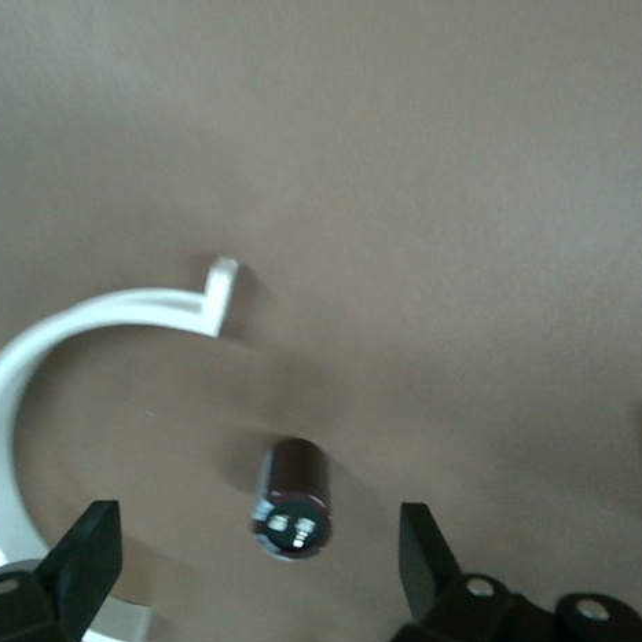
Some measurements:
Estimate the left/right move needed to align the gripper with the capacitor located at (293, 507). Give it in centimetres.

right 1.0 centimetres

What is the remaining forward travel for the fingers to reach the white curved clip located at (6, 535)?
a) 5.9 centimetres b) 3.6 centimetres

a)

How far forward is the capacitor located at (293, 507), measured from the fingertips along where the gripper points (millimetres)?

19 millimetres

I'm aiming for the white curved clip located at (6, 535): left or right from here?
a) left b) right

a)

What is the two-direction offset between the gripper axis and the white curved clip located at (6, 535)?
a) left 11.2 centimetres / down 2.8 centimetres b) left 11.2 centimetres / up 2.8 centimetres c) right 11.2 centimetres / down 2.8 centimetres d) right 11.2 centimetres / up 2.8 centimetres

a)

